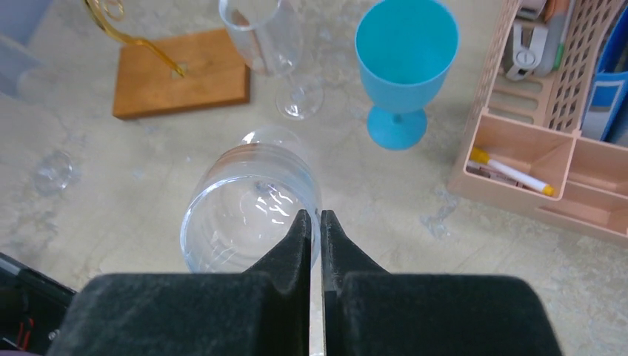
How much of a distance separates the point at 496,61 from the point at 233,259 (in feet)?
1.049

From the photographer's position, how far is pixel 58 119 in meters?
0.520

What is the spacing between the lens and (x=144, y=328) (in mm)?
31

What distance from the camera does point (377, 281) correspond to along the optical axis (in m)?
0.034

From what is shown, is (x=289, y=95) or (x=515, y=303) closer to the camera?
(x=515, y=303)

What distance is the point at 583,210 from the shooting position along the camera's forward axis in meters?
0.337

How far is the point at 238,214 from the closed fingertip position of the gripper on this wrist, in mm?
42

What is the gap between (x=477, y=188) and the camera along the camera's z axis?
323 mm

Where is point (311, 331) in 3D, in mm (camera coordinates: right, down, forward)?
(-3, 43, 93)

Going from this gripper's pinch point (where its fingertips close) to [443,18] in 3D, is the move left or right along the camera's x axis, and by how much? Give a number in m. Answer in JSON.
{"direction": "right", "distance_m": 0.100}

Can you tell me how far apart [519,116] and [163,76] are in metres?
0.487

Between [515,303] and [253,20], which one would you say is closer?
[515,303]

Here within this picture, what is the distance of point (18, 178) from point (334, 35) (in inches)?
21.40

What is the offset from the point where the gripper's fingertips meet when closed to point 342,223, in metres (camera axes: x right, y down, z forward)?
(0.029, 0.034, 0.247)

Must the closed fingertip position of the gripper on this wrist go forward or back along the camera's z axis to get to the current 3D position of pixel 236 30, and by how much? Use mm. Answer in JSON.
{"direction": "forward", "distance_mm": 123}

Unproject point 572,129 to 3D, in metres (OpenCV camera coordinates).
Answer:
(0.233, -0.050, 0.293)

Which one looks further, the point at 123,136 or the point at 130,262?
the point at 123,136

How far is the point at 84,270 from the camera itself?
448 mm

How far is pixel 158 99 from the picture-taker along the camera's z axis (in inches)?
18.37

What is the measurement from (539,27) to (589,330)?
340 millimetres

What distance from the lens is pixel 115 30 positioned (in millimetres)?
356

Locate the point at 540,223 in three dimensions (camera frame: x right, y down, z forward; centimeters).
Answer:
(24.6, 4.5, 35.5)

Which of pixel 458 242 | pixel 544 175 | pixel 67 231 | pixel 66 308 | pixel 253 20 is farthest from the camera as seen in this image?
pixel 67 231

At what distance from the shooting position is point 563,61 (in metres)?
0.373

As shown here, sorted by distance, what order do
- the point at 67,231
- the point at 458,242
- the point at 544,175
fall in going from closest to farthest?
the point at 544,175 → the point at 458,242 → the point at 67,231

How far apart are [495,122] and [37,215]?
635 millimetres

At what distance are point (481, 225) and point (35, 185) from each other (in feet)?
2.123
